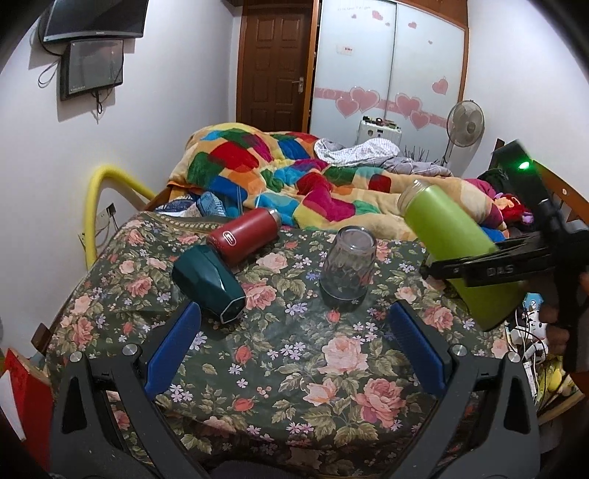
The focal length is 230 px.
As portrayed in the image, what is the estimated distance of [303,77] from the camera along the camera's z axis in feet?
7.075

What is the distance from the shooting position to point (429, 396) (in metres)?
0.186

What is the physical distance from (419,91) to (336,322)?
2.299m

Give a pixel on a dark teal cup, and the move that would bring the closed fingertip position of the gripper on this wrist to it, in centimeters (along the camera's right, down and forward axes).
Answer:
(209, 287), offset (-9.7, 2.3, 11.1)

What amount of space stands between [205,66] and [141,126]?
1099mm

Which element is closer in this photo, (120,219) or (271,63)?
(120,219)

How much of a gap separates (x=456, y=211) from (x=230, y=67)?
9.823ft

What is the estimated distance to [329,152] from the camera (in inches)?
39.94

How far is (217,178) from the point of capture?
0.666 metres

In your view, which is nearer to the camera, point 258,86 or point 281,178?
point 281,178

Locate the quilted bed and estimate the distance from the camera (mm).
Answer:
(294, 177), 820 mm

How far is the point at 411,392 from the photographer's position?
0.638ft

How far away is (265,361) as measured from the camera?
231mm

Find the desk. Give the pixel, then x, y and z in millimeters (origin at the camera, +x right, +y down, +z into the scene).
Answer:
(331, 353), at (43, 138, 241)

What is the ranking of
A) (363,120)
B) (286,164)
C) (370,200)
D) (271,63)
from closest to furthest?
1. (370,200)
2. (286,164)
3. (363,120)
4. (271,63)

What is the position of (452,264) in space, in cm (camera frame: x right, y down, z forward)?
(14.3, 2.5, 16.9)

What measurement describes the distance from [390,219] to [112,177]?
139.3 centimetres

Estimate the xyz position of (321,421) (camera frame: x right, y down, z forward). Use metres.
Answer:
(0.027, 0.191, 0.176)

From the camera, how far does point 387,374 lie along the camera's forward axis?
21.7cm

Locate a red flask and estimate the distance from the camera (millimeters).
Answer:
[244, 241], 328 millimeters

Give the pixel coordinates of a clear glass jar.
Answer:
[348,268]

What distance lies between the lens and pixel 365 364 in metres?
0.229
